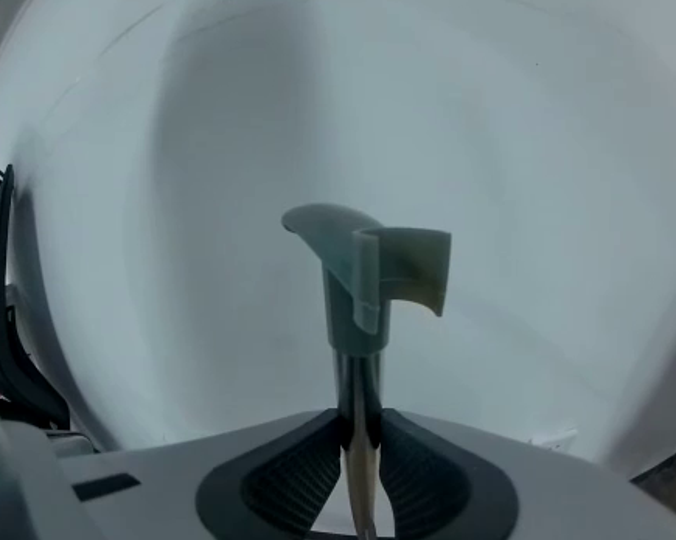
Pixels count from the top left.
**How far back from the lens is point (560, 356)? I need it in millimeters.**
about 185 mm

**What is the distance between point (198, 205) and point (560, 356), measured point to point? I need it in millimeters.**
about 432 mm

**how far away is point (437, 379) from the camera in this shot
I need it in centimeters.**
about 21.4 cm

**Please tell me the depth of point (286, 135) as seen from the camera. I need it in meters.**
about 0.203 m

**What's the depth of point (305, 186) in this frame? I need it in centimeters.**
about 20.8 cm

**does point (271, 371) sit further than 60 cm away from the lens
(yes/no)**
no

